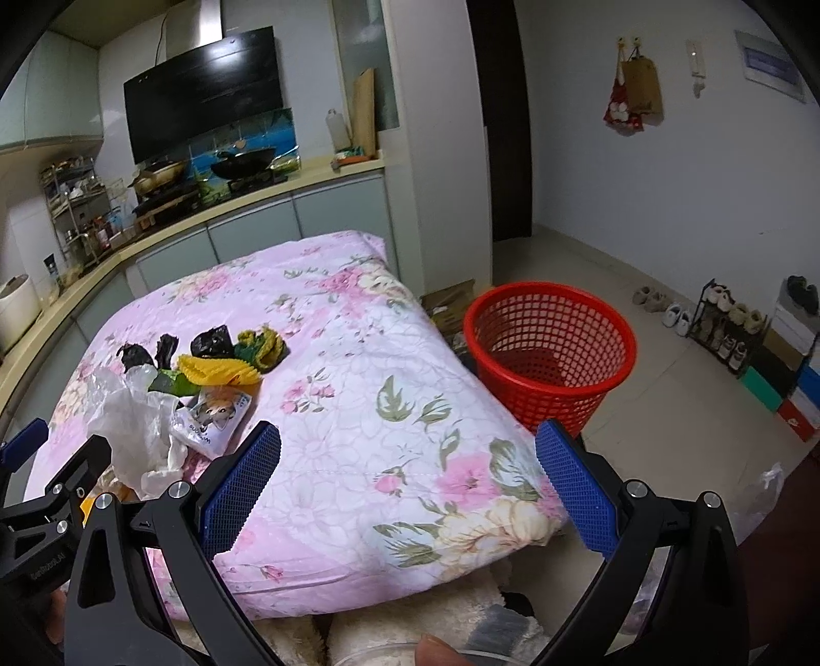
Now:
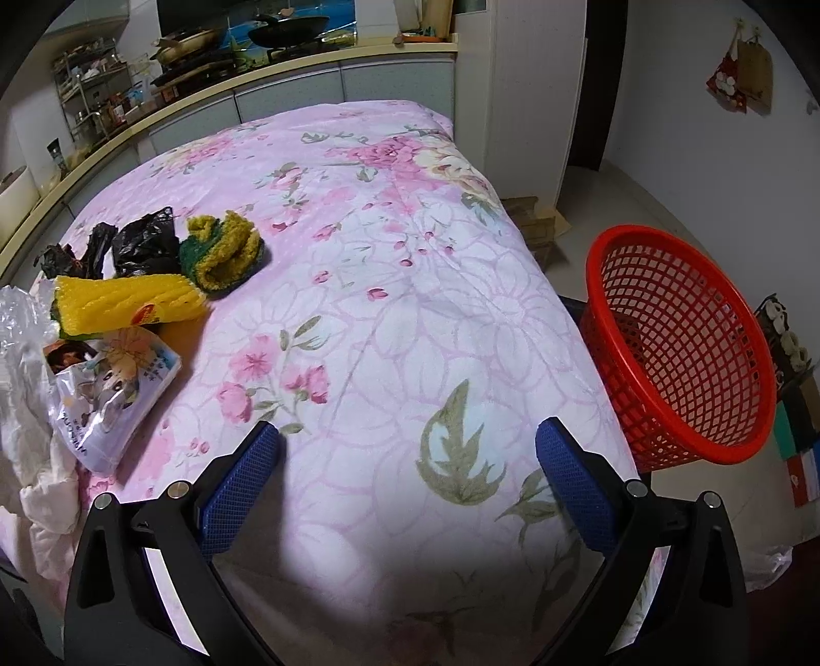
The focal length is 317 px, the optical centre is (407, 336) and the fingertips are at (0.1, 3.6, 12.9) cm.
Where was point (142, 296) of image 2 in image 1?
[234, 369]
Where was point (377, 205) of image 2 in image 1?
[342, 315]
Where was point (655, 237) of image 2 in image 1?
[523, 288]
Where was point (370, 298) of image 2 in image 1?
[346, 357]
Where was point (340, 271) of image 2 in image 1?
[330, 350]
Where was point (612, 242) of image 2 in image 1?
[485, 302]
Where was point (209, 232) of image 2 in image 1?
[253, 339]
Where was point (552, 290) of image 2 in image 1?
[437, 338]
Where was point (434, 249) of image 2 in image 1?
[374, 333]
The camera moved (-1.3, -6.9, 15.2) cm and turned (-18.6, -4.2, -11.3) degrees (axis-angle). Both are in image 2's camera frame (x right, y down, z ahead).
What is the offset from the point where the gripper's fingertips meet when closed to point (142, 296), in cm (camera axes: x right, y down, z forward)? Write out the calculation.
Match in image 1: (234, 369)
Lens distortion: too large to triangulate
Depth ~ 10.8 cm
Right of the camera ~ -12.3 cm
Down from the camera ~ -1.9 cm
From the fingertips = (right, down, depth) - fingertips = (-12.3, -1.9, 10.8) - (0.1, 3.6, 12.9) = (-12.4, -5.5, -2.1) cm
Would closing now pinch that exact spot? no
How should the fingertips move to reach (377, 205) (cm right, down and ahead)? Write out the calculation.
Match in image 1: (342, 315)
Lens distortion: small
Without the rotation = (342, 315) rotated by (18.6, 4.2, 11.3) degrees = (378, 196)
Shift in y = 196 - 205 = -9 px, too small to triangulate
Depth ~ 18.4 cm
Right of the camera ~ -1.8 cm
Down from the camera ~ -8.1 cm
From the fingertips = (right, down, depth) - fingertips = (-1.8, -8.1, 18.4) - (0.1, 3.6, 12.9) = (-1.9, -11.7, 5.5) cm
Would closing now pinch that exact spot? no
